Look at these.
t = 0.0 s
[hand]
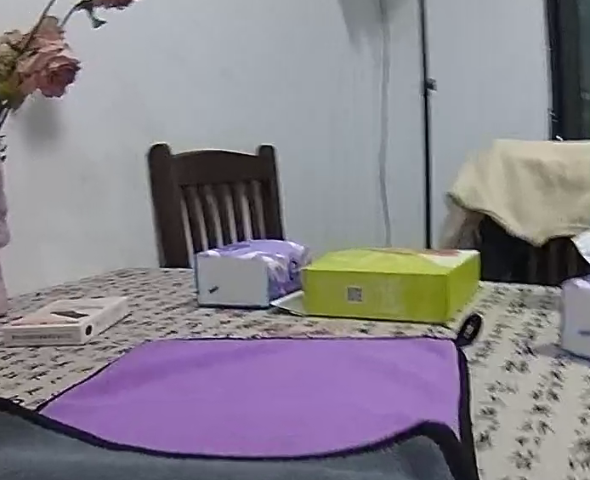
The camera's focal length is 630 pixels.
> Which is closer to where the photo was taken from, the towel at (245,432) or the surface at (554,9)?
the towel at (245,432)
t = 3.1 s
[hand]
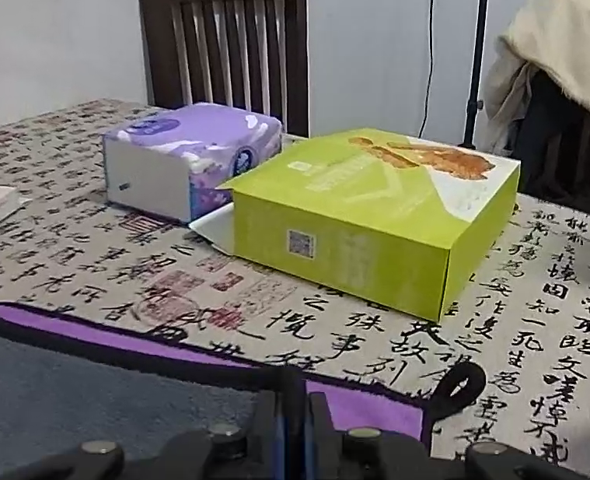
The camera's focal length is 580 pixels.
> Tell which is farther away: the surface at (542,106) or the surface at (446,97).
the surface at (446,97)
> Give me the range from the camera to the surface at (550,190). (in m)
approx. 1.218 meters
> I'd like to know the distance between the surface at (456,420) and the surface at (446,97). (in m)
approx. 1.532 meters
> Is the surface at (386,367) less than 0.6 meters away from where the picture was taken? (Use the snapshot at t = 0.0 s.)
yes
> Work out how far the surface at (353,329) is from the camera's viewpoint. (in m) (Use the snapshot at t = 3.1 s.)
approx. 0.338 meters
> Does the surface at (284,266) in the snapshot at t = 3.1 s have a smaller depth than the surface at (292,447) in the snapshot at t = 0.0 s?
no
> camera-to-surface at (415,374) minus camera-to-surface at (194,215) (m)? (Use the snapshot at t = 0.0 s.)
approx. -0.883 meters
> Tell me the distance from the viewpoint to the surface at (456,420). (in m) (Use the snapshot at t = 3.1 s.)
approx. 0.269 meters
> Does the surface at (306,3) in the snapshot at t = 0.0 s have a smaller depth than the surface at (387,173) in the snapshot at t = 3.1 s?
no
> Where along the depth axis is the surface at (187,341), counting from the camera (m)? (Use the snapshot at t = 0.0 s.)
approx. 0.577 meters
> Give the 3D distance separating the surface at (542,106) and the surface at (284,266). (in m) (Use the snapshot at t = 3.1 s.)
approx. 0.976 meters
